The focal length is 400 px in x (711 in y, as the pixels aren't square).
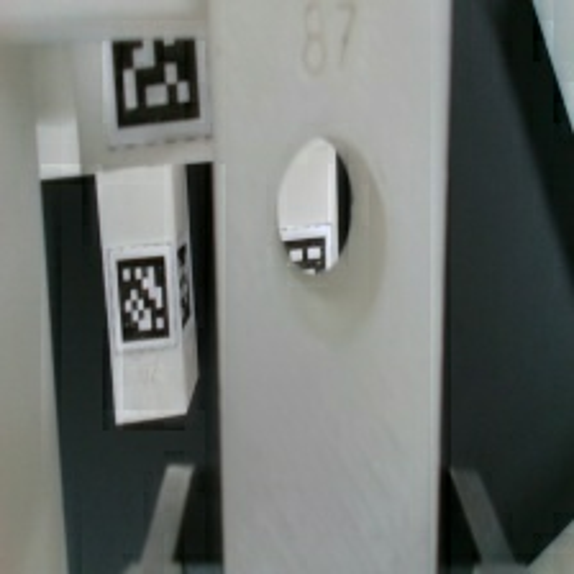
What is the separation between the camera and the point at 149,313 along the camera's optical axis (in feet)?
0.605

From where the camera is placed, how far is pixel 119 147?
0.106 m

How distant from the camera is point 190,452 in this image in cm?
21.0

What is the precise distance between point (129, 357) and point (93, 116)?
9.4 centimetres

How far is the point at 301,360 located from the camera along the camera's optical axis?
0.062m

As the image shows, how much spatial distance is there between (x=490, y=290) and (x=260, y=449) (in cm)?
17.4

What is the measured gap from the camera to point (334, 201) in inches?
7.15

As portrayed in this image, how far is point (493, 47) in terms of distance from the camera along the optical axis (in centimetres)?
19.1

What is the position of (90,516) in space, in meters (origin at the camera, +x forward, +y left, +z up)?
(0.213, 0.105, -0.069)

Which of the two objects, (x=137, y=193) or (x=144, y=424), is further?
(x=144, y=424)

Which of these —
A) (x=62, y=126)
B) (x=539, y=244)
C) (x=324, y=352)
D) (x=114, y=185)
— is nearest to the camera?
(x=324, y=352)

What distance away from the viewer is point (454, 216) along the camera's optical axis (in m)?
0.199

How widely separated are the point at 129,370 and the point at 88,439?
4.5 centimetres

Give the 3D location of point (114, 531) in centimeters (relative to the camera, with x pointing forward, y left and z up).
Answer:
(21.4, 9.3, -7.4)

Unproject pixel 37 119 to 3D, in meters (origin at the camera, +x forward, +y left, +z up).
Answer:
(0.124, 0.077, 0.028)

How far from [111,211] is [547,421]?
0.221 m

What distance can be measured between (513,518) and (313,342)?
200 millimetres

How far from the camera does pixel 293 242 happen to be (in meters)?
0.181

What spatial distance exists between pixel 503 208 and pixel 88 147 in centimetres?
18.2

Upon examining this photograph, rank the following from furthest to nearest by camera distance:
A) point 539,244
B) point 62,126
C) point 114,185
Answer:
point 539,244 → point 114,185 → point 62,126

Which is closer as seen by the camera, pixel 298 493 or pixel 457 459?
pixel 298 493

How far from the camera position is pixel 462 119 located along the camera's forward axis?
0.194 m

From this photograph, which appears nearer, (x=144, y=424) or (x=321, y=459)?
(x=321, y=459)
